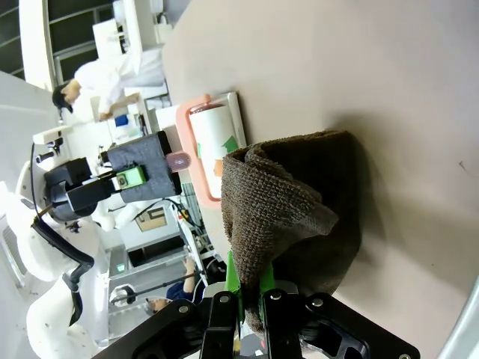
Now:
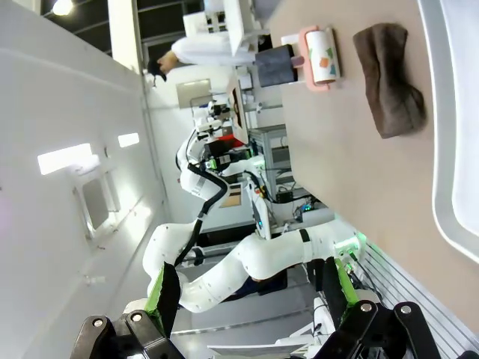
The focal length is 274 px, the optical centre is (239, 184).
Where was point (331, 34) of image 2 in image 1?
[234, 103]
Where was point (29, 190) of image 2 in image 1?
out of view
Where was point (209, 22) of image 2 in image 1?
[120, 30]
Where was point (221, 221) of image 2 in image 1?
[152, 236]
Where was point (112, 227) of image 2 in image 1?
hidden
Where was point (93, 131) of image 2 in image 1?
[6, 166]
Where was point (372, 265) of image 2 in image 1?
hidden
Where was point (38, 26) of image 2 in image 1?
out of view
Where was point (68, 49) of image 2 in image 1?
out of view
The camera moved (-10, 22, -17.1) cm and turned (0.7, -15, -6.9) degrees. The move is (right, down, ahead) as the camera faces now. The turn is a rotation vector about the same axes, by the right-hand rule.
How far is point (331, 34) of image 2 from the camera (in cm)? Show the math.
Match in image 1: (234, 103)
Lens distortion: too large to triangulate
Depth by eye ≈ 47.0 cm
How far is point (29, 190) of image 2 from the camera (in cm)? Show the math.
Match in image 1: out of view, so can't triangulate
Depth by eye ≈ 170.8 cm
